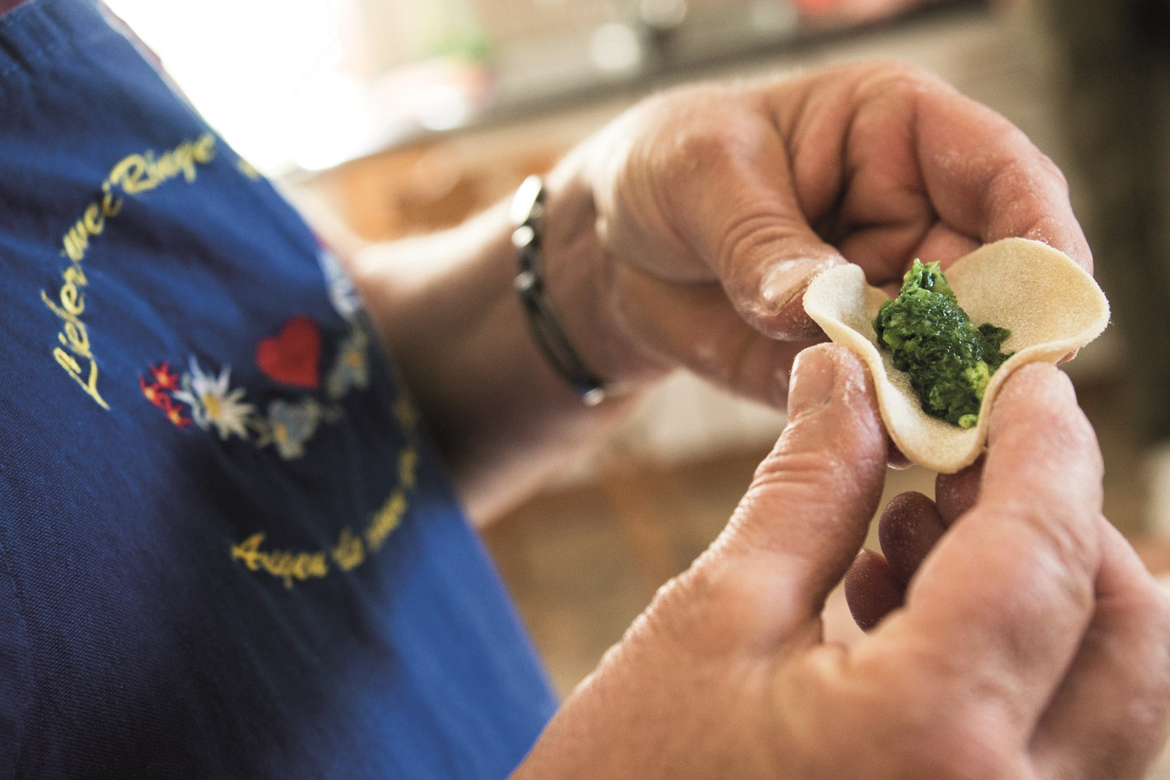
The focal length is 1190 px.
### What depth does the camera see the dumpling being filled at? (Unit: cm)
24.9

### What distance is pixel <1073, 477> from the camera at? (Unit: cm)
17.5

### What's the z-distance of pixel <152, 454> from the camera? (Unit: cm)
21.7

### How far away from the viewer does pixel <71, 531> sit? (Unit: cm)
19.5

